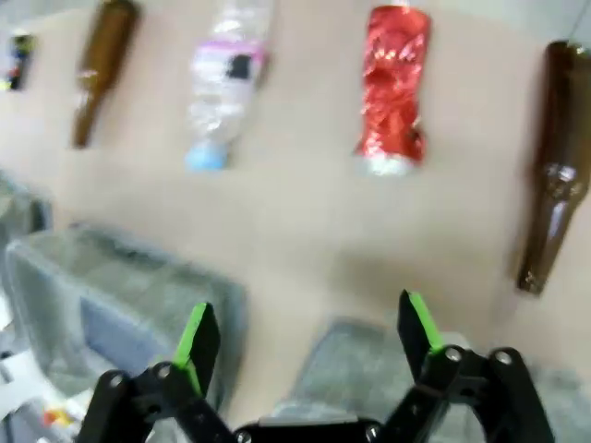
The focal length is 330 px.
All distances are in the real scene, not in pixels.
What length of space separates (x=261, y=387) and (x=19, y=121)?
60.7 centimetres

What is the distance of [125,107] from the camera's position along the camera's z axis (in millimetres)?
347

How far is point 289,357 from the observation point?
0.310m

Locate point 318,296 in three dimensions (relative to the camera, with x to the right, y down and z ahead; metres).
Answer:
(0.020, 0.061, 0.293)

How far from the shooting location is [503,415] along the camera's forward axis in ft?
0.245

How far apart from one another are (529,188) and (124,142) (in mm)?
414

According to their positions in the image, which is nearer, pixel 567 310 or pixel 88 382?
pixel 567 310

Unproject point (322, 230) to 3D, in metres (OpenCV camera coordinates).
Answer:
(0.023, 0.002, 0.285)

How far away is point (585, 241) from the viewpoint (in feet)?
0.680

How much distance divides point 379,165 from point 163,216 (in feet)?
0.758

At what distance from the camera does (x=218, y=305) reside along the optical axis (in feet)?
0.958

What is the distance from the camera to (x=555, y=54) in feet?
0.571

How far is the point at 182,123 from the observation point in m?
0.321

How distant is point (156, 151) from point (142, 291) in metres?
0.151

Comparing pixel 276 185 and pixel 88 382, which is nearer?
pixel 276 185

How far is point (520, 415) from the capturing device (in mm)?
67

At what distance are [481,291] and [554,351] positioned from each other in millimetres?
101

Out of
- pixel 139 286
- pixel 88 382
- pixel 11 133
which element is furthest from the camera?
pixel 11 133

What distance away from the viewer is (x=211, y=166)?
278mm

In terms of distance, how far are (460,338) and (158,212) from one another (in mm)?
321

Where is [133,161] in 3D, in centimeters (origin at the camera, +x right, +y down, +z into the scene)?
(-18.5, -7.6, 34.9)

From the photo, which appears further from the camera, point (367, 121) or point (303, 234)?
point (303, 234)

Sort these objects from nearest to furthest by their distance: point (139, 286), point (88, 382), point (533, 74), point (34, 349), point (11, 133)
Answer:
1. point (533, 74)
2. point (139, 286)
3. point (34, 349)
4. point (88, 382)
5. point (11, 133)
